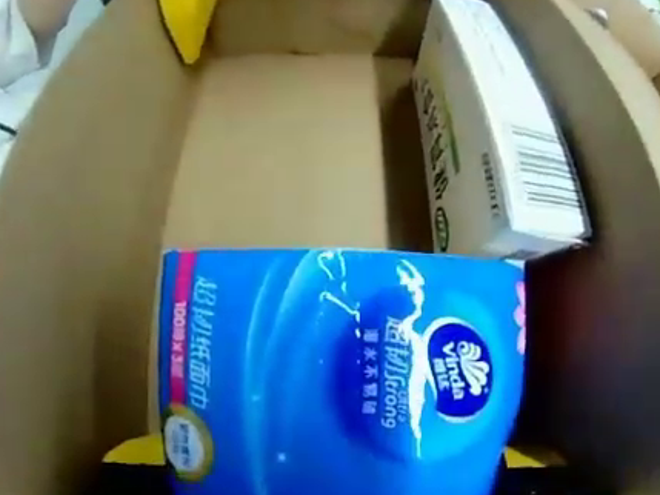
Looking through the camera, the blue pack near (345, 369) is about 6.0cm away.
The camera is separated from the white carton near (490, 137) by 7.8cm.
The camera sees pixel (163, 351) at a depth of 6.6cm.
